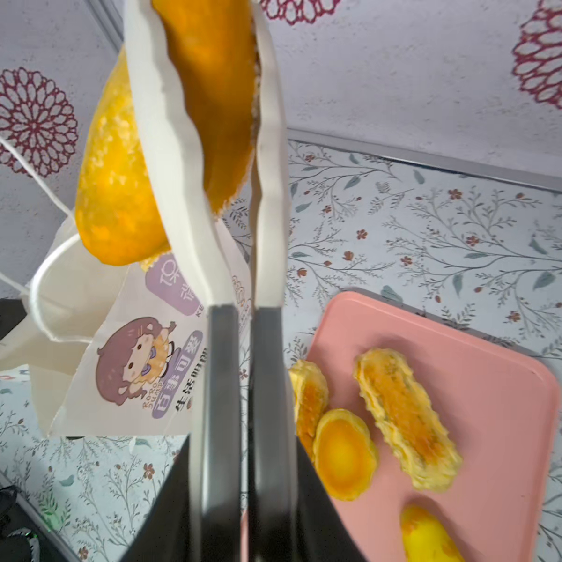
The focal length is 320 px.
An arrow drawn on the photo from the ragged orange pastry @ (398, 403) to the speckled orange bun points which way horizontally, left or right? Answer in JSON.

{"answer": "left"}

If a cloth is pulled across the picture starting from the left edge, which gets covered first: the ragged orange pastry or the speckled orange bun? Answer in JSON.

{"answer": "the speckled orange bun"}

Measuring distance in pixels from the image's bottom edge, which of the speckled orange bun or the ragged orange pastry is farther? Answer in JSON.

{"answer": "the speckled orange bun"}

